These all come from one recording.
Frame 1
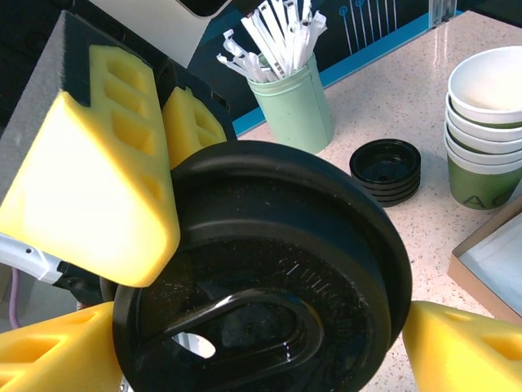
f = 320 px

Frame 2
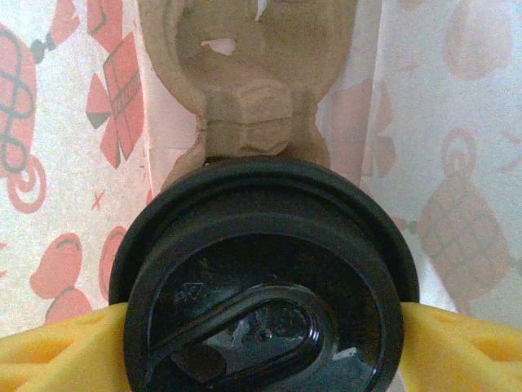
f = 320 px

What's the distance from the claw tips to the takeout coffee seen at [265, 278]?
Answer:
2.0 cm
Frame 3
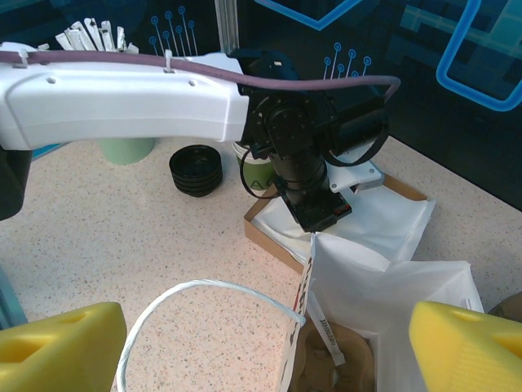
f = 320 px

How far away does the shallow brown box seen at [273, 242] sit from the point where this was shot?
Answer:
47.1 cm
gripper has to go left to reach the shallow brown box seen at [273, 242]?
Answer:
no
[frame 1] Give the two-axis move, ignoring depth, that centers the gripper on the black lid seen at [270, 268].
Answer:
0.1 cm to the right, then 2.6 cm up
